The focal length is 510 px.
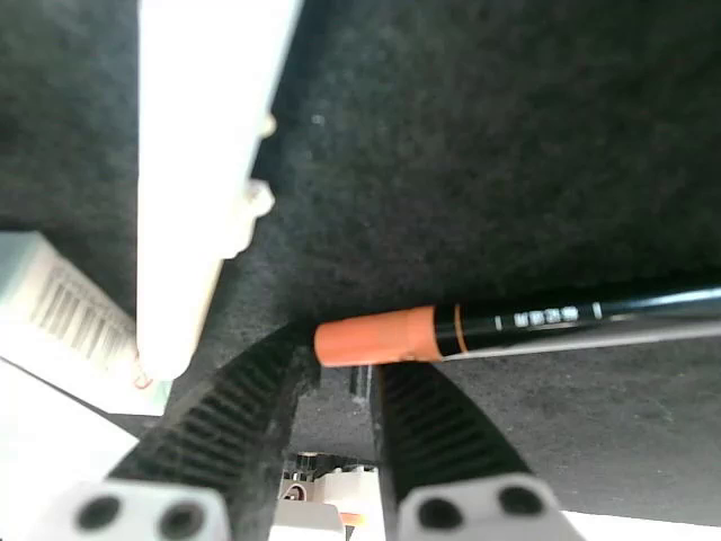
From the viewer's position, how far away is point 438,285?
0.108m

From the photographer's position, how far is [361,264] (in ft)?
0.349

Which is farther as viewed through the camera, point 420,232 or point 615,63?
point 420,232

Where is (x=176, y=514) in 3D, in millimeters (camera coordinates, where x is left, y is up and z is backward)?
(27, -38, -78)

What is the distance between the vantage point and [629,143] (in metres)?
0.072

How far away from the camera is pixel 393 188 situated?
3.39 inches

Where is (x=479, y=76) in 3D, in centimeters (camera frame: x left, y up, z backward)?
(-1.6, 2.5, -6.7)

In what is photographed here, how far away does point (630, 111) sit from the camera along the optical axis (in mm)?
67

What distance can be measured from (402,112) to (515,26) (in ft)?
0.060

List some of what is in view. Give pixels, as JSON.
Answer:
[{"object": "white stick", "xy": [204, 169]}, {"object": "orange-capped marker", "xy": [377, 336]}]

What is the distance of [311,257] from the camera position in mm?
107

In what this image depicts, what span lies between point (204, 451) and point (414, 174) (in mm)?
62

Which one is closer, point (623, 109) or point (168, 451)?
point (623, 109)

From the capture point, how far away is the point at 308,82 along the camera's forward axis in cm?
7.1

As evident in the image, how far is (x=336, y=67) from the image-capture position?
68 mm

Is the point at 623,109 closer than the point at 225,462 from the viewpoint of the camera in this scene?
Yes

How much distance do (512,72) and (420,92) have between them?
1.2 cm
